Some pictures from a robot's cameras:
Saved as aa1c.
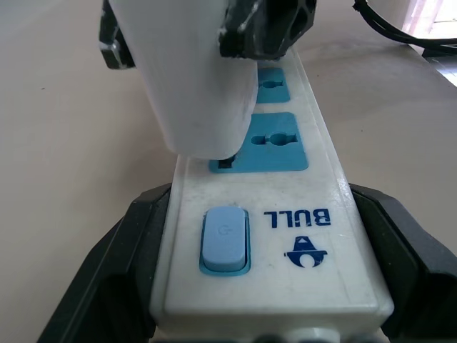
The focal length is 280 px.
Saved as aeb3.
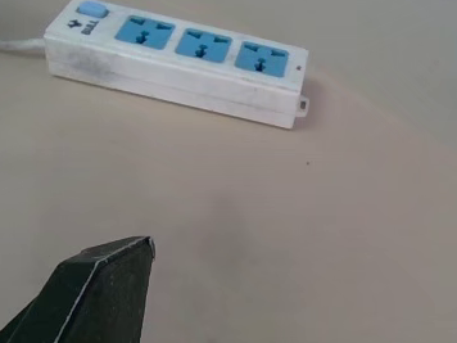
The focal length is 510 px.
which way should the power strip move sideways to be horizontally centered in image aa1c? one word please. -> left
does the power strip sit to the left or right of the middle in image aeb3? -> left
